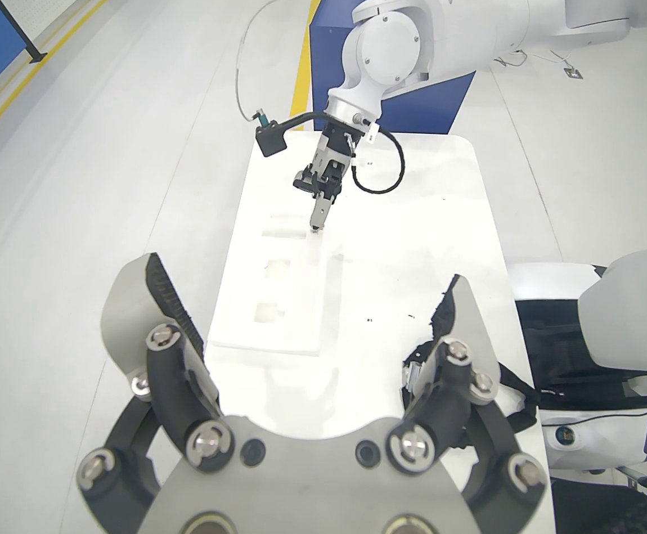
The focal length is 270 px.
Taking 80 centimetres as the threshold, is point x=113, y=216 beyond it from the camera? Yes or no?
yes
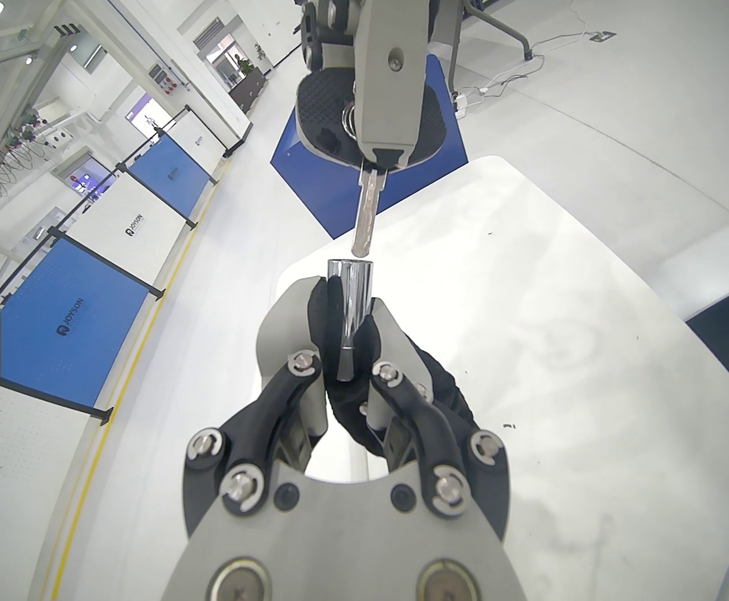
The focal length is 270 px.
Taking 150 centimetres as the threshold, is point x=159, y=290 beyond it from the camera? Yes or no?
yes
